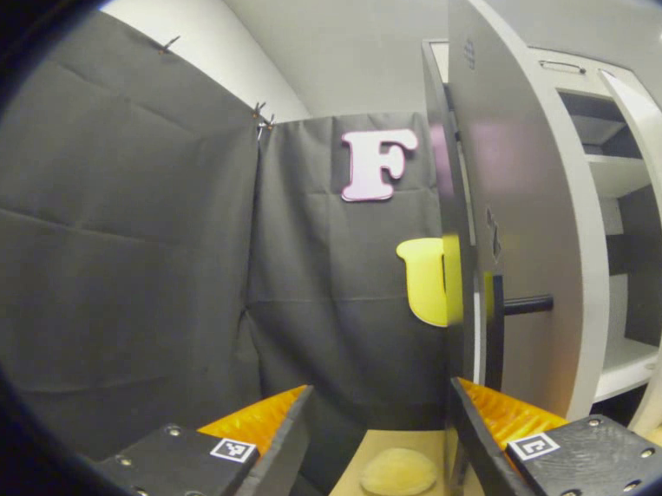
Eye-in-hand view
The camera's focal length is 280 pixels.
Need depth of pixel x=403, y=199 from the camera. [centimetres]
92.2 cm
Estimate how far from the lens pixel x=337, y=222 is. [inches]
37.4 in
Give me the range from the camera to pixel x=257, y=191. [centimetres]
105.6 cm
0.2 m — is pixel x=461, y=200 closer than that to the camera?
No
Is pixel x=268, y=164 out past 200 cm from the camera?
No
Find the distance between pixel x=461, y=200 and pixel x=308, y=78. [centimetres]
279.8 cm
